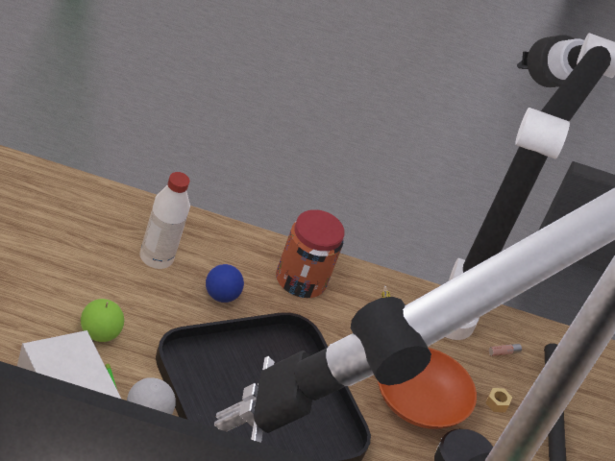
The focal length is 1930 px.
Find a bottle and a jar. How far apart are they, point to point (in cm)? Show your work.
Bottle: at (166, 223), depth: about 280.5 cm
Jar: at (310, 254), depth: about 283.4 cm
Gap in the image plane: about 21.4 cm
Depth gap = 283.4 - 280.5 = 2.9 cm
Total distance = sqrt(gap in the image plane^2 + depth gap^2) = sqrt(21.4^2 + 2.9^2) = 21.6 cm
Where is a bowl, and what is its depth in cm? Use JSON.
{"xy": [433, 394], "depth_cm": 283.3}
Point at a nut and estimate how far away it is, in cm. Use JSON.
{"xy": [501, 396], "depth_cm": 286.0}
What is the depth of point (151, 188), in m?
4.200
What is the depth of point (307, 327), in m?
2.849
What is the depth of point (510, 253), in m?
2.123
